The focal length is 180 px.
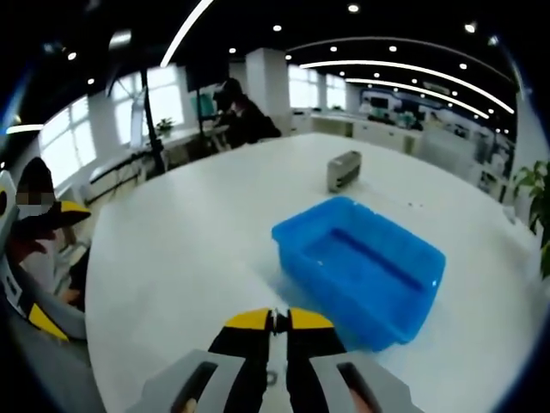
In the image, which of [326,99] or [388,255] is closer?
[388,255]

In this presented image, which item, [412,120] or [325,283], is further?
[412,120]

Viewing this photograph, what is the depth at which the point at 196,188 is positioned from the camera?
1.383 ft

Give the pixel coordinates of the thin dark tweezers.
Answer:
[276,317]

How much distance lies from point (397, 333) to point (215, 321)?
0.17m

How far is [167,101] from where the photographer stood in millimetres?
2658

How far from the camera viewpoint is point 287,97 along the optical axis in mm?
3340

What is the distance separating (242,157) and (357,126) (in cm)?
219.1

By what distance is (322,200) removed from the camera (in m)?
0.34

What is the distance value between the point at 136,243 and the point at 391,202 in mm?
504

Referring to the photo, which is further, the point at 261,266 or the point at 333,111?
the point at 333,111

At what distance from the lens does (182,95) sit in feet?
9.21

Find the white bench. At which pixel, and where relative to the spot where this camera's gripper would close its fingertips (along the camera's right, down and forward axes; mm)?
(189, 231), offset (-151, -39, 155)

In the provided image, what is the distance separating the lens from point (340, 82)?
4.58 meters

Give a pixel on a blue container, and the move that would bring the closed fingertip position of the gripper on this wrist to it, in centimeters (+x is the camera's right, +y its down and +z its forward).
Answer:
[360,266], offset (9.9, -0.3, 7.8)

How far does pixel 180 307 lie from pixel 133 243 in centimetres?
18.8

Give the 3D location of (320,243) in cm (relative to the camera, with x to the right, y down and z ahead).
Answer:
(5.9, 3.5, 24.1)

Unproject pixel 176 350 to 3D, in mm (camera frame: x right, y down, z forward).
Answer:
(-99, 131, 124)

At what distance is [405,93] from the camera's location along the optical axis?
3.22 metres

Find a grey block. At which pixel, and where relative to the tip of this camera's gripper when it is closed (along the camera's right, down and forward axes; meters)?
[343,170], offset (0.127, -0.156, 0.210)

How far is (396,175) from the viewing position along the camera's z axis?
0.45m
